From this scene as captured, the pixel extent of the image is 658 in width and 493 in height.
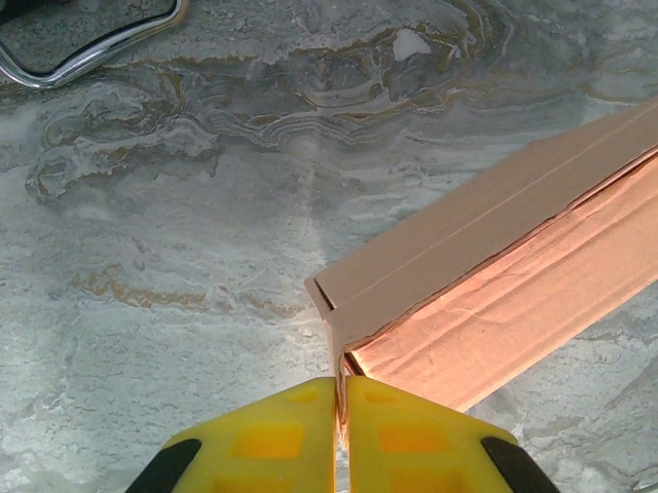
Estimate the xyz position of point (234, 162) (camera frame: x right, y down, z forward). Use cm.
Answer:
(-5.5, -4.7, 22.4)

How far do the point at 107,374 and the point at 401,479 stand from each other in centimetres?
21.3

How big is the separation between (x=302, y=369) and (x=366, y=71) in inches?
6.80

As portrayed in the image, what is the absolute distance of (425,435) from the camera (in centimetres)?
6.7

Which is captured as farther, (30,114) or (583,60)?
(583,60)

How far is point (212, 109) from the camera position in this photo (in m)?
0.224

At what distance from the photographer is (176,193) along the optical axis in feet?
0.729

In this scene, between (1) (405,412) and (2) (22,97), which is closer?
(1) (405,412)

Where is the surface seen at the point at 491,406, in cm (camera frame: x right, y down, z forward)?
(9.2, 9.2, 23.2)

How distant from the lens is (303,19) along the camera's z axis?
22.8 cm

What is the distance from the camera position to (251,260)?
22.4 centimetres

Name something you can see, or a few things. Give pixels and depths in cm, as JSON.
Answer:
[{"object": "paper box", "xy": [494, 267], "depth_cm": 12.4}]

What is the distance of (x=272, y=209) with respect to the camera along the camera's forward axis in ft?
0.740

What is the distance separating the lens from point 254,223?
8.85 inches

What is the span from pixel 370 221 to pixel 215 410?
0.447 feet

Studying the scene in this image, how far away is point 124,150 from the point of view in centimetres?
22.1

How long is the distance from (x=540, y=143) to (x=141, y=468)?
0.283 m

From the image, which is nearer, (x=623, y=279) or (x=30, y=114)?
(x=623, y=279)
